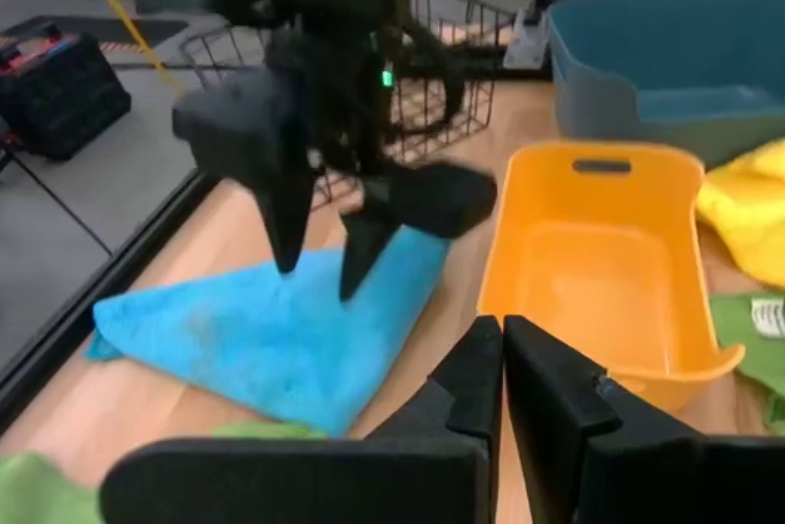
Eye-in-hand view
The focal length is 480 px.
(1) Can you tell me the distance from the gripper's fingers to the orange bin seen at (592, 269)?
A: 12.3 inches
B: 5.4 inches
C: 18.6 inches
D: 8.1 inches
Solution: A
(2) How far does the blue towel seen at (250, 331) sit to either side of the jaws?
A: left: 6.5 inches
B: right: 6.5 inches
Solution: A
(3) How far in the gripper's pointing direction does the blue towel lie beyond the fingertips?
A: 9.0 inches
B: 19.8 inches
Solution: A
